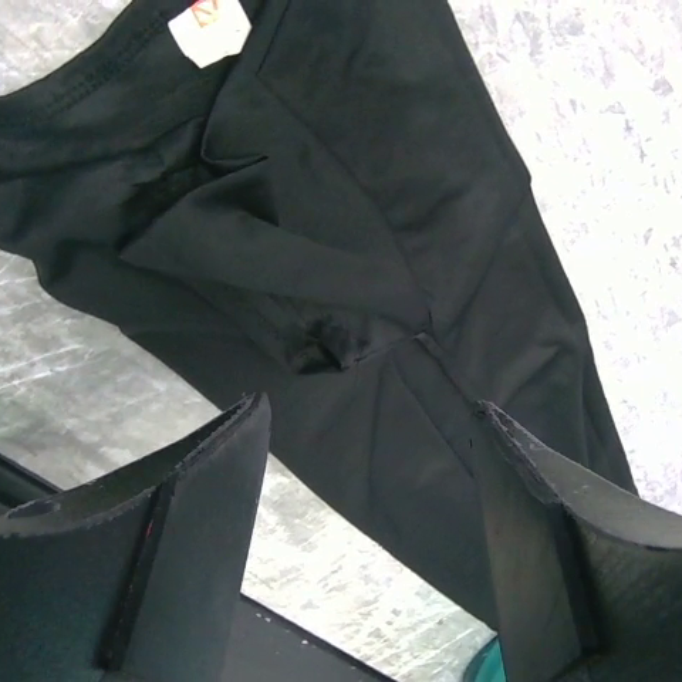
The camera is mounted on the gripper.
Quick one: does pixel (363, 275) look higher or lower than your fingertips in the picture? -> higher
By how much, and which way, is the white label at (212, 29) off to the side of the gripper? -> left by 7.1 centimeters
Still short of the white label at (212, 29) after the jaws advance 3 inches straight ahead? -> yes
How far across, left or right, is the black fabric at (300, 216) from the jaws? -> left by 4.1 centimeters
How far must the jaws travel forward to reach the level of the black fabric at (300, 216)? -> ~14.2 centimeters
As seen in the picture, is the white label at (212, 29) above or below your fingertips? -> above
